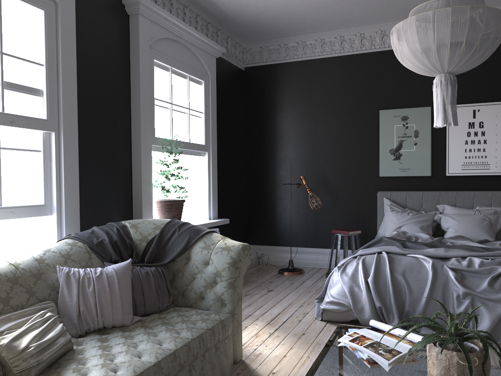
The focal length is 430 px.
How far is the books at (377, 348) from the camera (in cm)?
220.5
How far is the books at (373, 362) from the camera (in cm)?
217.7
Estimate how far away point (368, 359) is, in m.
2.21
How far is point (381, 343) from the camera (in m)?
2.22
